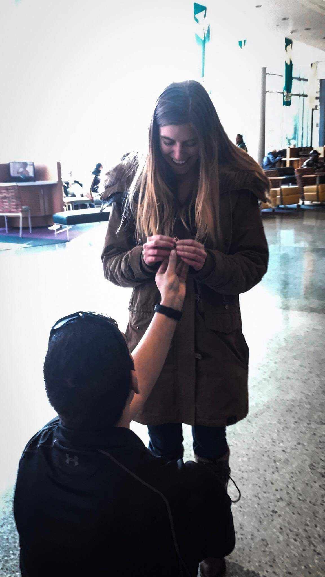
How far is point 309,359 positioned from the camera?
3182 mm

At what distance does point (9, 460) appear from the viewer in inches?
87.5

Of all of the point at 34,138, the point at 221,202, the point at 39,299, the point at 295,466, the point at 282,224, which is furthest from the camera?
the point at 34,138

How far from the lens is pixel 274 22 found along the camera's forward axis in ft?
45.7

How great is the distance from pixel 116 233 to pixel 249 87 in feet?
56.5

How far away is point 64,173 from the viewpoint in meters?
13.0

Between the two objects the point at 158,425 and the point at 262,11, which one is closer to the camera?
the point at 158,425

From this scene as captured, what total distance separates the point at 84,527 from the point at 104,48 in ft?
41.1

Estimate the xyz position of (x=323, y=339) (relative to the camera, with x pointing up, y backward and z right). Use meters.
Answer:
(-0.37, -3.50, 1.15)

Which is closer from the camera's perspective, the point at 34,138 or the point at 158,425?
the point at 158,425

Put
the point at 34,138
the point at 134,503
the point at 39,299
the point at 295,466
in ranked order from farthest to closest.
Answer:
the point at 34,138
the point at 39,299
the point at 295,466
the point at 134,503

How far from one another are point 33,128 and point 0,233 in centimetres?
314

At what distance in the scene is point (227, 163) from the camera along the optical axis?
137cm

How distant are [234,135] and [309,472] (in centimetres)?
1418

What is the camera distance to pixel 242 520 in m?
1.79

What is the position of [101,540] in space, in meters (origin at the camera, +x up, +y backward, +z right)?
(-0.39, -0.75, -0.09)

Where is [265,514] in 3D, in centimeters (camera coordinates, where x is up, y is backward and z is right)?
(-84, -182, 38)

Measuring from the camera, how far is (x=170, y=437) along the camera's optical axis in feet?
4.97

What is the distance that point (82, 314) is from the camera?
0.86 m

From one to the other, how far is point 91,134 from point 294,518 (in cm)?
1223

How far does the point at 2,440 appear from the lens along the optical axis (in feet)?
7.92

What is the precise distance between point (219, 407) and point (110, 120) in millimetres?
12282

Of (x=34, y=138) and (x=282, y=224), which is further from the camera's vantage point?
(x=34, y=138)
